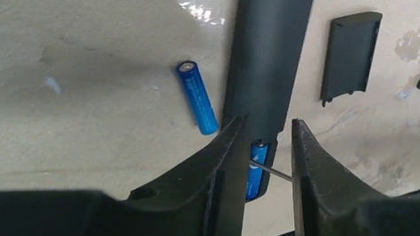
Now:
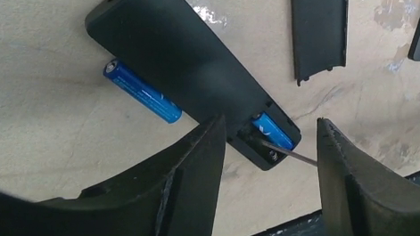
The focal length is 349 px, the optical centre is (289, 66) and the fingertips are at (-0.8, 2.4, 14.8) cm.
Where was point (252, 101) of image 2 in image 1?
[283, 115]
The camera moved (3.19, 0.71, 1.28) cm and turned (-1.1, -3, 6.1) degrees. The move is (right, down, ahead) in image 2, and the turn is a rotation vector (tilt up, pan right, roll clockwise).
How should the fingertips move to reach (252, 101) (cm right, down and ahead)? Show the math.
In image 1: (283, 115)
Lens distortion: small
Without the rotation = (283, 115) rotated by (1.1, 3, -6.1) degrees = (306, 108)
Shift in x = 306 - 252 = 54 px
Pixels from centre = 306 - 289 = 17 px
Depth = (focal length * move right - pixels from centre * move ahead) / shift = (349 * 3.19 - 17 * 1.28) / 54 = (1113.31 - 21.76) / 54 = 1091.55 / 54 = 20.2 cm
Right of the camera = (x - centre x) * depth / focal length = (252 - 289) * 20.2 / 349 = -2.1 cm
Down from the camera = (y - centre y) * depth / focal length = (101 - 66) * 20.2 / 349 = 2.0 cm
Offset = (right, down, depth) - fingertips = (-2.1, 2.0, 20.2) - (-0.8, 2.4, 14.8) = (-1.3, -0.4, 5.4) cm
Is that point where the fingertips would close? no
